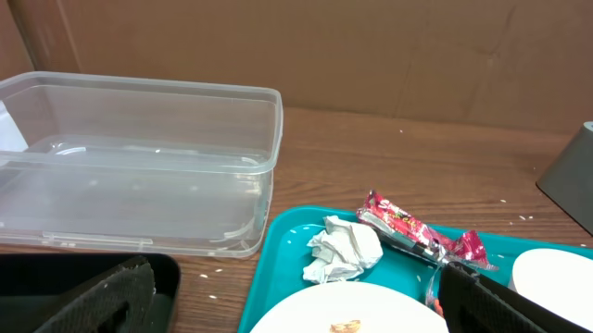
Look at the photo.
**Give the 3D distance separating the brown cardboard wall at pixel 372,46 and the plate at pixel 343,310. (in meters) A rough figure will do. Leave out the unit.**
0.47

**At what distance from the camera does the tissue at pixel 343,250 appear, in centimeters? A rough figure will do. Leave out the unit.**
27

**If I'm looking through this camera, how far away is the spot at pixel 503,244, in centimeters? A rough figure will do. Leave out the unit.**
32

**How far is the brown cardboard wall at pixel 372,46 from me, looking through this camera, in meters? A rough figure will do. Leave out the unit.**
0.55

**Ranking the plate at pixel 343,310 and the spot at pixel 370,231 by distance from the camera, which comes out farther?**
spot at pixel 370,231

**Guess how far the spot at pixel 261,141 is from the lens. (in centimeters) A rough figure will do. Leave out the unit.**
42

